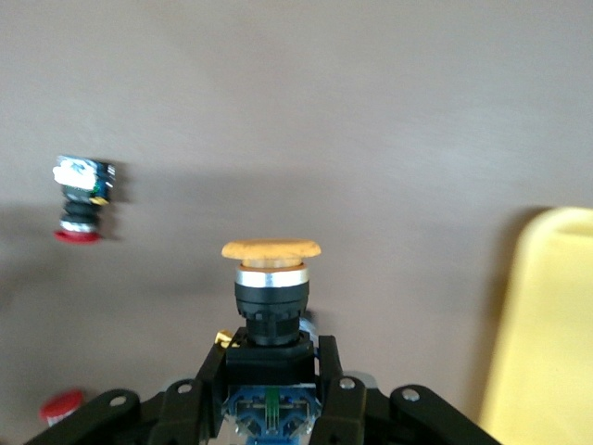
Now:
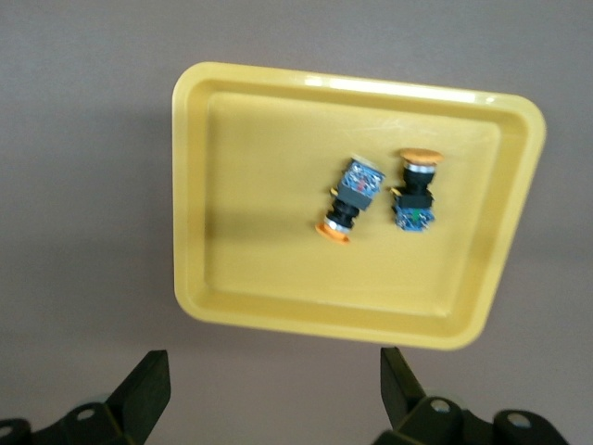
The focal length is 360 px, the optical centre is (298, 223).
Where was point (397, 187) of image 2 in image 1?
out of view
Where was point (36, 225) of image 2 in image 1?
hidden
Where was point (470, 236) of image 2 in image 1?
out of view
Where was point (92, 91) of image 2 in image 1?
[406, 228]
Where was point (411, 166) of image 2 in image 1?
out of view
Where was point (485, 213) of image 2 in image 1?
out of view
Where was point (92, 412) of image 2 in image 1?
on the gripper
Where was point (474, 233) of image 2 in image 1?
out of view
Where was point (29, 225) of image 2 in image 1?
hidden
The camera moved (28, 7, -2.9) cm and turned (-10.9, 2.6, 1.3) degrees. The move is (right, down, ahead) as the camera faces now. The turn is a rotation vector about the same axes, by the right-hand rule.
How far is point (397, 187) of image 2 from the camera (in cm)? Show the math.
In image 1: out of view, so can't triangulate
Depth by eye ≈ 35.2 cm
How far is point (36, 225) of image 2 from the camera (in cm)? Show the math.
In image 1: hidden, so can't triangulate
Depth by eye ≈ 39.5 cm
